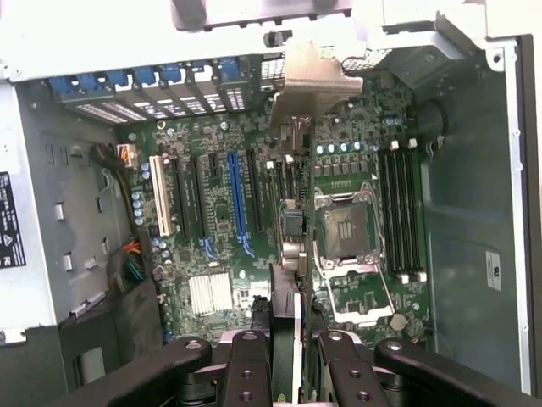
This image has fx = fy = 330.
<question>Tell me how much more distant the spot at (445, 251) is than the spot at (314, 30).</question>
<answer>Roughly 0.128 m</answer>
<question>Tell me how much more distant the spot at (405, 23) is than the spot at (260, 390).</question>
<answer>Roughly 0.151 m</answer>
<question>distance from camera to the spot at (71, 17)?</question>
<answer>Roughly 0.361 m</answer>
